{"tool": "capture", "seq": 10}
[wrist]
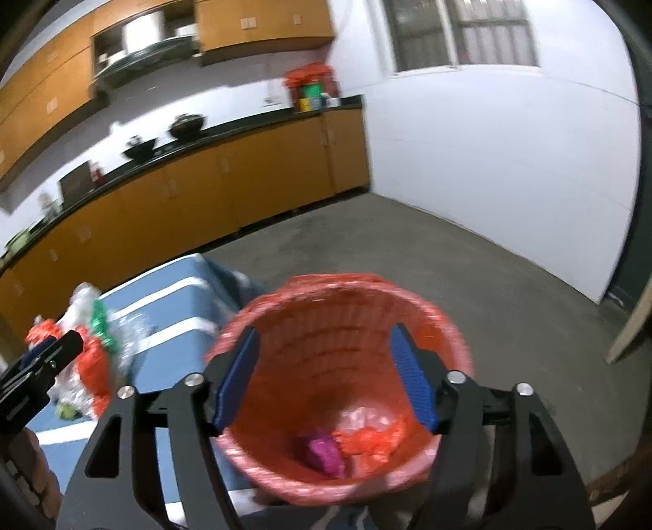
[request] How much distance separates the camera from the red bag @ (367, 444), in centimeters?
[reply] Approx. 33.1 cm.
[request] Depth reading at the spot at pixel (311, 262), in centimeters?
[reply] Approx. 133.5 cm.
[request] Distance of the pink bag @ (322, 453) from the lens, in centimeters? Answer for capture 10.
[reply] Approx. 31.4 cm.
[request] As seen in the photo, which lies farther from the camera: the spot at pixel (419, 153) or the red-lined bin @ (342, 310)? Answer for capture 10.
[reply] The spot at pixel (419, 153).
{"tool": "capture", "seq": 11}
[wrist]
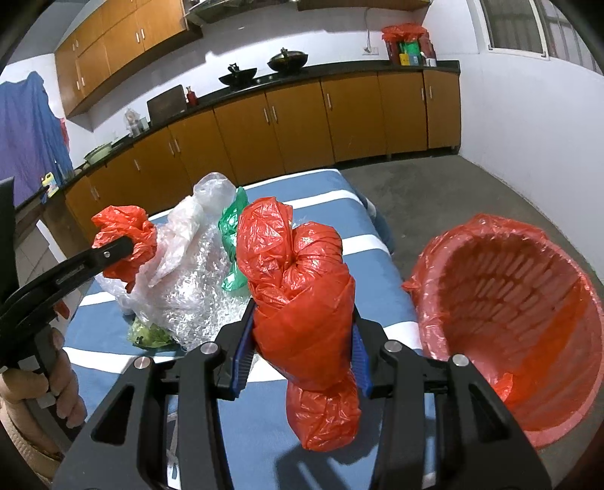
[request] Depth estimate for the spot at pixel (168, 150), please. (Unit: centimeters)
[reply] Approx. 143.6 cm.
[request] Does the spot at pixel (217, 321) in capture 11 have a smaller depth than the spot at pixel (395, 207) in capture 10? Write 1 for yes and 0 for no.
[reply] 1
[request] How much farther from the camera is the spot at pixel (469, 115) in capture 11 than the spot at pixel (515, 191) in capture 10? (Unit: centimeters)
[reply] 32.0 cm.
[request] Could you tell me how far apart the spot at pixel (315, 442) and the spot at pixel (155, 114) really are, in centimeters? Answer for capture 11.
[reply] Approx. 242.7 cm.
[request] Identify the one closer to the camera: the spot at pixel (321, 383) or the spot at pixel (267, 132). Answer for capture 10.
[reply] The spot at pixel (321, 383).
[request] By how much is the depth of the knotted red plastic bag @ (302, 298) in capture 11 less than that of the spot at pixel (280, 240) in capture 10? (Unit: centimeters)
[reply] 151.0 cm.
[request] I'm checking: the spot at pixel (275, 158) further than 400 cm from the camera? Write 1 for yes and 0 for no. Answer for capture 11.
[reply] 0
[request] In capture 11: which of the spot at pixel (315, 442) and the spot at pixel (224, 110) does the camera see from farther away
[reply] The spot at pixel (224, 110).
